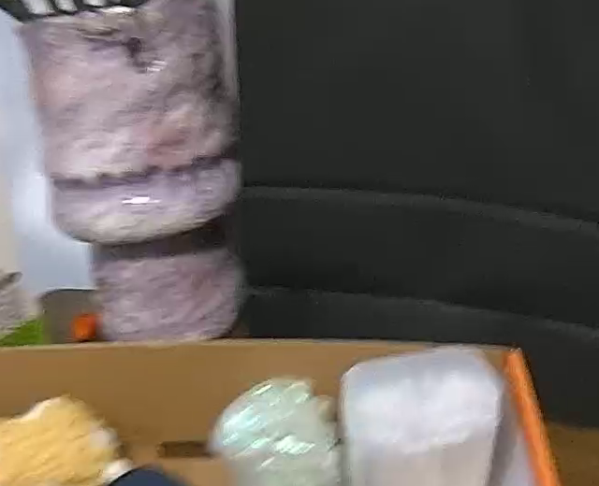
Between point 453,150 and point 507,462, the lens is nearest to point 507,462.
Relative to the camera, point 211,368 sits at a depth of 34.9 cm.
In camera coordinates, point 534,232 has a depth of 35.5 cm.
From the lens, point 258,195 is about 39.5 cm away.
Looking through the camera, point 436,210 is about 37.1 cm away.
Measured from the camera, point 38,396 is 36.8 cm away.
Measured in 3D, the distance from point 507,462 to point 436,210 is 14.2 cm.
